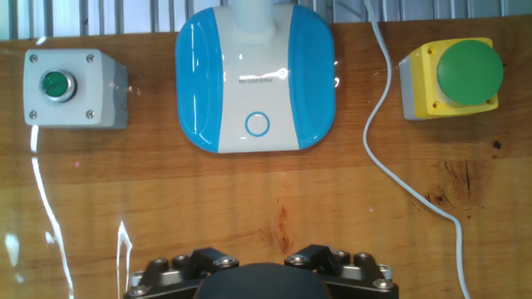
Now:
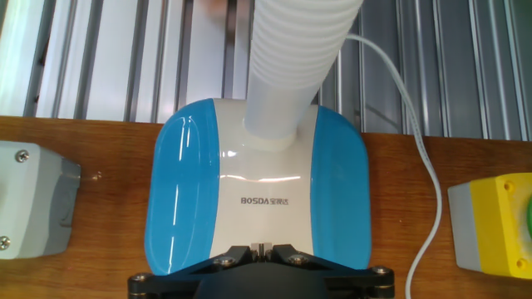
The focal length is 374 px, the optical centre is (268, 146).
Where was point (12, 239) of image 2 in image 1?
[94, 112]
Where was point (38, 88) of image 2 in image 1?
[86, 13]
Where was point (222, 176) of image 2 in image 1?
[224, 67]
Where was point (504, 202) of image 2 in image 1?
[427, 64]
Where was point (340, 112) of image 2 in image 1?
[314, 8]
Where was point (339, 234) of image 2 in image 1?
[311, 100]
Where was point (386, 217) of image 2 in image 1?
[351, 87]
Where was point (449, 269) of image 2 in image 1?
[398, 121]
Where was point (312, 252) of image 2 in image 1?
[291, 113]
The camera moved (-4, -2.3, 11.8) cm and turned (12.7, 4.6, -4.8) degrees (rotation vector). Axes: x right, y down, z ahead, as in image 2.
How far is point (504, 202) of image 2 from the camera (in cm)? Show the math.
Same point in image 1: (427, 64)
Lens distortion: small
Corrected for the turn = (427, 64) rotated by (-12.7, -4.6, 4.8) degrees = (392, 161)
Disparity in x = 392 - 504 = -112 px
Pixels from centre = 392 - 268 = 124 px
Depth = (focal length × move right - pixels from centre × move ahead) / disparity = (374 × (-4) - 124 × 11.8) / (-112) = (-1496 - 1463.2) / (-112) = -2959.2 / (-112) = 26.4 cm
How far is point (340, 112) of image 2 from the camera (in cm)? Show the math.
Same point in image 1: (314, 8)
Lens distortion: small
Corrected for the turn = (314, 8) rotated by (-12.7, -4.6, 4.8) degrees = (289, 100)
Disparity in x = 289 - 340 = -51 px
Pixels from centre = 289 - 268 = 21 px
Depth = (focal length × move right - pixels from centre × move ahead) / disparity = (374 × (-4) - 21 × 11.8) / (-51) = (-1496 - 247.8) / (-51) = -1743.8 / (-51) = 34.2 cm
